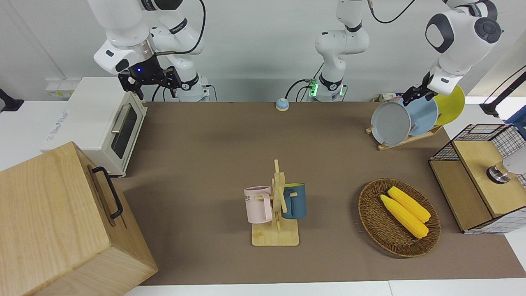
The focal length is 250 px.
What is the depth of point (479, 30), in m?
0.628
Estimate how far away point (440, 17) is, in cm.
70.0
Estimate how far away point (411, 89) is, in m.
0.859
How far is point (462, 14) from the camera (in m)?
0.678
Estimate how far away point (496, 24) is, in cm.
63.3
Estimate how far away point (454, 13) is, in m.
0.686
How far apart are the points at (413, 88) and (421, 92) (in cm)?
3.5
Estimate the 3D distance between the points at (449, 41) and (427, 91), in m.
0.203
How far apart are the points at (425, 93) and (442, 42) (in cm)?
20.0
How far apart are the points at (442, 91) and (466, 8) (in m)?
0.227
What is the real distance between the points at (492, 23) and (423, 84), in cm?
23.7
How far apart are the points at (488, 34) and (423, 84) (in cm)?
22.7
